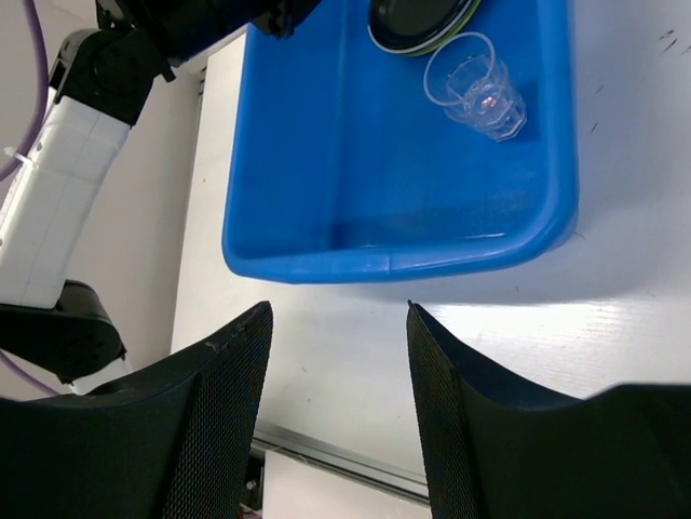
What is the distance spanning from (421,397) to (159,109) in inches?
38.52

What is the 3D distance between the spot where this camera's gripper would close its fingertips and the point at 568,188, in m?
0.18

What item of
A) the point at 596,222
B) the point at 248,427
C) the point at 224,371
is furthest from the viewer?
the point at 596,222

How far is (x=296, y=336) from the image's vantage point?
59.6 centimetres

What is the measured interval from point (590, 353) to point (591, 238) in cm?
9.8

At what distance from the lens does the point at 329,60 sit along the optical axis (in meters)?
0.59

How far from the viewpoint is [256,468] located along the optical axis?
0.60m

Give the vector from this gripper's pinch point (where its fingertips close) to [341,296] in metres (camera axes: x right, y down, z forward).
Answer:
(-0.011, 0.033, 0.401)

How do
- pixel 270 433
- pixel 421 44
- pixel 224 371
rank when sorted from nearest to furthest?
pixel 224 371, pixel 421 44, pixel 270 433

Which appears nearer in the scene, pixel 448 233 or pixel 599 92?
pixel 599 92

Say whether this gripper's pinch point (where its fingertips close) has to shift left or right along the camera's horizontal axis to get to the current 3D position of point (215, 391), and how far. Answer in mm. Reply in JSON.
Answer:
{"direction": "left", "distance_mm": 24}

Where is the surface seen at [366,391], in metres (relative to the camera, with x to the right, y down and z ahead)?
(0.014, 0.160, 0.501)

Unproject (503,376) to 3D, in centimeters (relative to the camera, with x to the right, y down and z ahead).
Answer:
(2.9, 2.4, 8.3)

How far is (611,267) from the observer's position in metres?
0.35

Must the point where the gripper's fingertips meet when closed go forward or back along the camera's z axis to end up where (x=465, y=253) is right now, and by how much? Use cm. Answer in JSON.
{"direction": "forward", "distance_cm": 13.2}

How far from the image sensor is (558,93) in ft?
0.86

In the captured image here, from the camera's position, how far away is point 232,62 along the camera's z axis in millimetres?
845

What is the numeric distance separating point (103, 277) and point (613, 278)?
0.83 m

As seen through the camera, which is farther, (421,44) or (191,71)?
(191,71)

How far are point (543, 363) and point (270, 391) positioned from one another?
1.288ft

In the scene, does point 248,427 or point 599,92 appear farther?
point 599,92

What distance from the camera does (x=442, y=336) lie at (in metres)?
0.11

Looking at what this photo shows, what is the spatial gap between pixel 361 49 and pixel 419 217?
0.900 feet

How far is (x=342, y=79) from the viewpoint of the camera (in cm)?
60.0

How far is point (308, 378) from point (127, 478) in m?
0.53

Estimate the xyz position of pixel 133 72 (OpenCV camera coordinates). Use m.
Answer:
(-0.179, -0.148, 0.339)

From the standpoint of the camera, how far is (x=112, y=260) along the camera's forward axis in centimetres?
82.0
